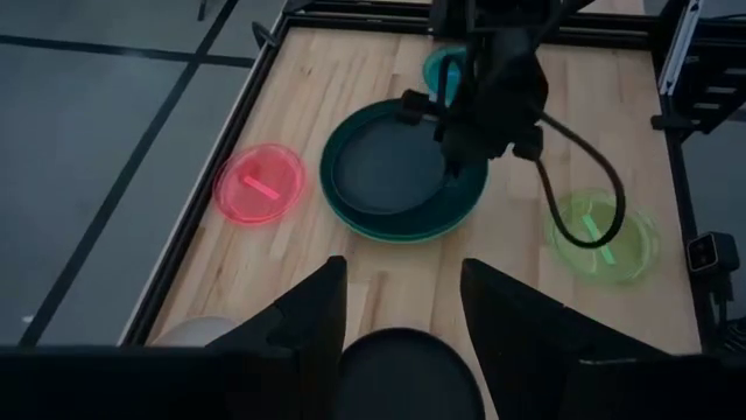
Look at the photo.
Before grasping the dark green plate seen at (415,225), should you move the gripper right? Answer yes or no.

Yes.

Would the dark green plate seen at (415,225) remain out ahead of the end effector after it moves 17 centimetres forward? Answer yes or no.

Yes.

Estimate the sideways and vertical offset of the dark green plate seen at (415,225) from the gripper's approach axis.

4.4 centimetres right, then 14.1 centimetres down.

